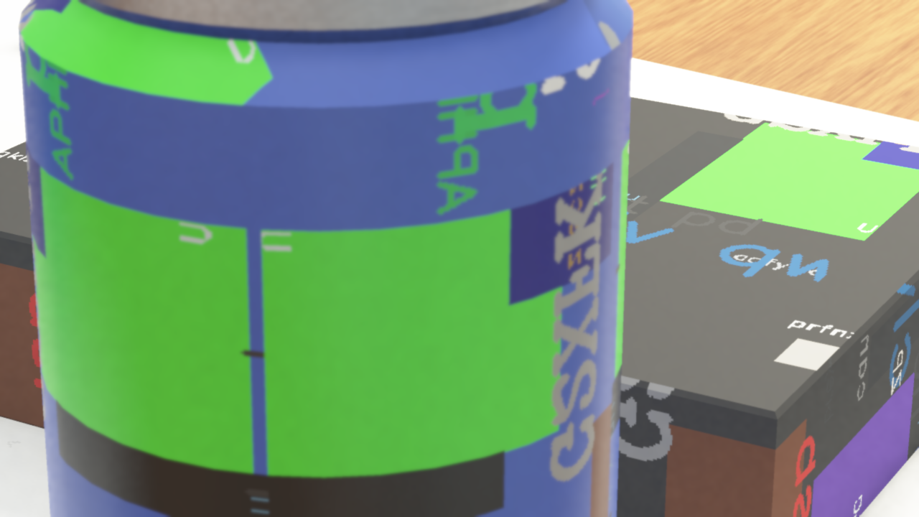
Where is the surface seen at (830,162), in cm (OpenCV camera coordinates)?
(7.0, -1.8, 44.9)

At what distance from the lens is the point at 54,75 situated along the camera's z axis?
9.64 inches

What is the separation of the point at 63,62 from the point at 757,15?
449mm

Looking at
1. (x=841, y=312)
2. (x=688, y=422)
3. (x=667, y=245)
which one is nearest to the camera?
(x=688, y=422)

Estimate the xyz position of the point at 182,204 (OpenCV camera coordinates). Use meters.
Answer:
(-0.028, -0.005, 0.238)

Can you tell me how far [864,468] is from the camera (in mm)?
392

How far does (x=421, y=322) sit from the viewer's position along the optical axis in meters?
0.24

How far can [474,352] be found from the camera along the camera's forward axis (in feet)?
0.81

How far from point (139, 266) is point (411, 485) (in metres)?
0.04

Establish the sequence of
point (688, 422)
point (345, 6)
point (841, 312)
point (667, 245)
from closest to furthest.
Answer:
point (345, 6) → point (688, 422) → point (841, 312) → point (667, 245)

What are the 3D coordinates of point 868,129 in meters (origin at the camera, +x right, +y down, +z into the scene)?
(0.099, -0.031, 0.580)

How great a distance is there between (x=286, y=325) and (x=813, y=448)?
14.6 centimetres

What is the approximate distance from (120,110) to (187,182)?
0.033ft

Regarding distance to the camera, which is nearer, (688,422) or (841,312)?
(688,422)

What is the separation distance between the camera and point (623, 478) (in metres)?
0.37

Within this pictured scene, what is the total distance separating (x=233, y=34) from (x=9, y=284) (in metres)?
0.19

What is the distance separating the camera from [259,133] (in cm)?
23.3

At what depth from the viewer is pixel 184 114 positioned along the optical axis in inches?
9.23

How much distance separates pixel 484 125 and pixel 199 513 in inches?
2.04

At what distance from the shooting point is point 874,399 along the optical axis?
0.39m

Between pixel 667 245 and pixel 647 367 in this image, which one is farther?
pixel 667 245

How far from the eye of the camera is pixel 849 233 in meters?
0.42
